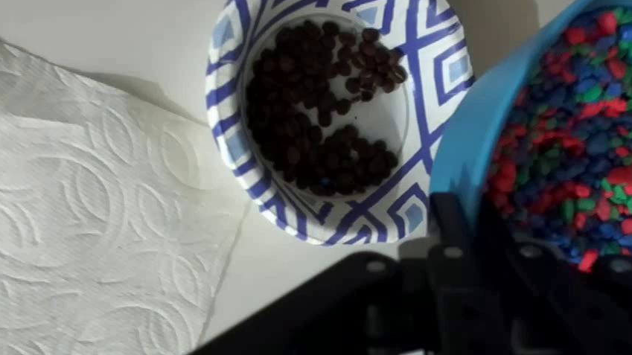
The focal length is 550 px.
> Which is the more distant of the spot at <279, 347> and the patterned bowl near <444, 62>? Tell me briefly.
I think the patterned bowl near <444, 62>.
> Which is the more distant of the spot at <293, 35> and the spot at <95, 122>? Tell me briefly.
I think the spot at <293, 35>.
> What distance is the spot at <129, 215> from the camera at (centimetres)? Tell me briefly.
25.3 cm.
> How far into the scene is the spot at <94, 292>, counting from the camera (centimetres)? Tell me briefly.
Roughly 24.9 cm from the viewpoint.
